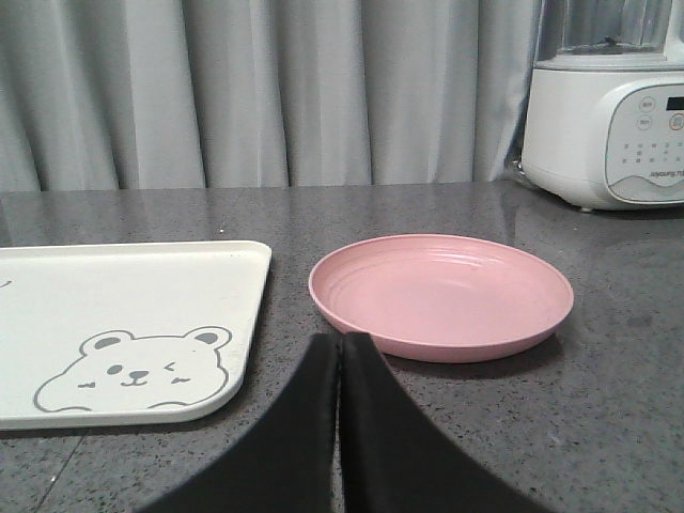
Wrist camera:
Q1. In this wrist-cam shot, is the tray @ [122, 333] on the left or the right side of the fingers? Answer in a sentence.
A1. Horizontally, the tray @ [122, 333] is offset from the gripper to the left.

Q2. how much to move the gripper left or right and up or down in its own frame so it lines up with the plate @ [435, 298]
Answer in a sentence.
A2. Aligning the claw with the plate @ [435, 298] in the gripper's frame takes 7.8 centimeters right and 12.7 centimeters down.

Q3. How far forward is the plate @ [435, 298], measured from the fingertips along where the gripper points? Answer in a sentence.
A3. Along where the gripper points, the separation between its tips and the plate @ [435, 298] is 28.0 centimeters.

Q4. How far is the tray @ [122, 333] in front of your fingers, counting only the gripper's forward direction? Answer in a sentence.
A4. The approach-axis offset between the TCP and the tray @ [122, 333] is 24.1 centimeters.

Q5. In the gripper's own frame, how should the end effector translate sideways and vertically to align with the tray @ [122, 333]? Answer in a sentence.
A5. Aligning the claw with the tray @ [122, 333] in the gripper's own frame takes 15.9 centimeters left and 13.4 centimeters down.

